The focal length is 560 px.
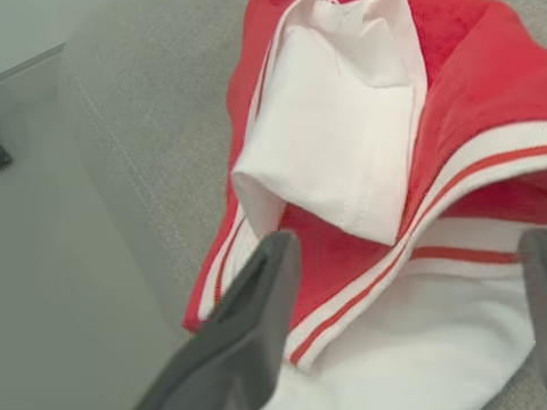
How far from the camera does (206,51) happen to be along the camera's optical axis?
377mm

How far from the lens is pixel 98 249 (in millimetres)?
871

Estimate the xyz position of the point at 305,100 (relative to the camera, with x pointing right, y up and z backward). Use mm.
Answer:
(11, 35, -192)

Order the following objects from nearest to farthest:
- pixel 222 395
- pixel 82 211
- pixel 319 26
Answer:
pixel 222 395, pixel 319 26, pixel 82 211

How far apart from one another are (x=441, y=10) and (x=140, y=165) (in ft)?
0.670

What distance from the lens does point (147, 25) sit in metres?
0.460

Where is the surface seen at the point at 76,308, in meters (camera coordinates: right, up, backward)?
(-0.250, -0.135, -0.800)

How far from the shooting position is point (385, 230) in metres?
0.163

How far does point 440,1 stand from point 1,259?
0.878 meters

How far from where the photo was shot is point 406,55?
206mm

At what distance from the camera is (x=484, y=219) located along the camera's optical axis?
0.143 metres

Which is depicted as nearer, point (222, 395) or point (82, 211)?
point (222, 395)

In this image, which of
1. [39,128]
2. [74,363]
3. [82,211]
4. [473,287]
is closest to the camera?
[473,287]

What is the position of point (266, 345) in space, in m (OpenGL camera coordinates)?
(-0.001, -0.021, -0.085)

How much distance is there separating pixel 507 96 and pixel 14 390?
2.438 feet

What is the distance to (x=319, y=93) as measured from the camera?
0.648 feet

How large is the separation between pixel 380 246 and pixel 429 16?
0.318 feet

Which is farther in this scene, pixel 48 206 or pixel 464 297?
pixel 48 206

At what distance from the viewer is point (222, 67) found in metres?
0.352

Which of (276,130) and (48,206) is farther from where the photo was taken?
(48,206)

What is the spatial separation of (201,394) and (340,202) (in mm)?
99

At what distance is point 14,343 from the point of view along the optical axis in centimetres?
79.5

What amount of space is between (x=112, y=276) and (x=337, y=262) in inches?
26.97
